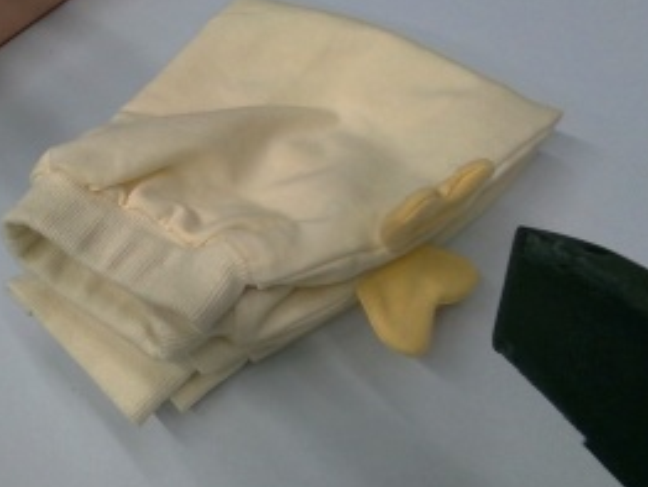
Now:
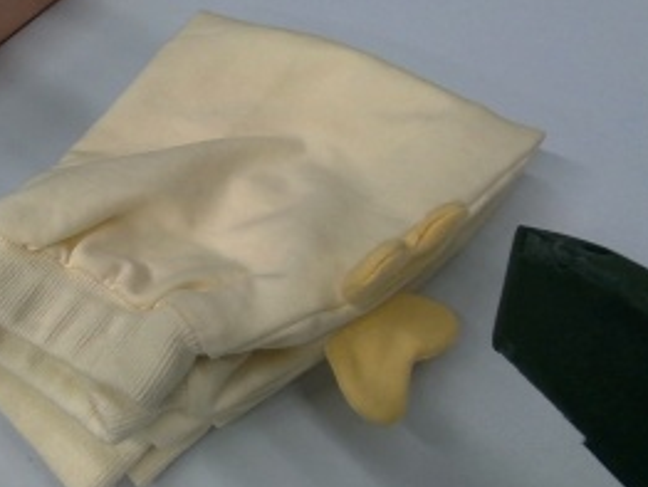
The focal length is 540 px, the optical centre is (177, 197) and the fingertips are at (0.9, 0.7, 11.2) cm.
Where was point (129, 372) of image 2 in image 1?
[186, 295]
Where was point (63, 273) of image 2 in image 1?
[121, 212]
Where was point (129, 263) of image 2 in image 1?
[182, 207]
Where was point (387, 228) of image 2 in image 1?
[418, 186]
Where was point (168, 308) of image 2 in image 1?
[221, 243]
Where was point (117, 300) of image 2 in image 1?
[171, 238]
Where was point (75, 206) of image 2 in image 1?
[134, 153]
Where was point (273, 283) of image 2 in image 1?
[316, 225]
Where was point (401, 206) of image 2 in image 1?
[431, 169]
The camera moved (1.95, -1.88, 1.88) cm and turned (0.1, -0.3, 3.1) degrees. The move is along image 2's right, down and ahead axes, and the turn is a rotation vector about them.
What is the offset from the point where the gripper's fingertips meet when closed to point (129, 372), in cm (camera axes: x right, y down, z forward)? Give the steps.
Same point in image 1: (186, 295)
Lens distortion: small
Corrected for the turn = (186, 295) rotated by (-0.1, 0.3, -3.1) degrees = (194, 295)
Shift in y = 295 - 372 = -77 px
Pixels from centre = 295 - 197 = 98 px
Depth = (focal length * move down - pixels from centre * move ahead) / shift = (540 * (-1.88) - 98 * 1.88) / (-77) = (-1015.2 - 184.24) / (-77) = -1199.44 / (-77) = 15.6 cm
Right of the camera = (x - centre x) * depth / focal length = (129 - 177) * 15.6 / 540 = -1.4 cm
Down from the camera = (y - centre y) * depth / focal length = (372 - 197) * 15.6 / 540 = 5.1 cm
From the fingertips = (right, down, depth) - fingertips = (-1.4, 5.1, 15.6) - (0.9, 0.7, 11.2) = (-2.3, 4.4, 4.4) cm
Between the fingers? no
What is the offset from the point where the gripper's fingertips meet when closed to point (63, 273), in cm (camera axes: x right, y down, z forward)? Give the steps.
Same point in image 1: (121, 212)
Lens distortion: small
Corrected for the turn = (121, 212) rotated by (-0.1, 0.3, -3.1) degrees = (125, 216)
Shift in x = 125 - 63 = 62 px
Pixels from centre = 125 - 177 = -52 px
Depth = (focal length * move right - pixels from centre * move ahead) / shift = (540 * 1.95 - (-52) * 1.88) / 62 = (1053 - (-97.76)) / 62 = 1150.76 / 62 = 18.6 cm
Right of the camera = (x - centre x) * depth / focal length = (63 - 177) * 18.6 / 540 = -3.9 cm
Down from the camera = (y - centre y) * depth / focal length = (273 - 197) * 18.6 / 540 = 2.6 cm
From the fingertips = (right, down, depth) - fingertips = (-3.9, 2.6, 18.6) - (0.9, 0.7, 11.2) = (-4.8, 1.9, 7.4) cm
Between the fingers? no
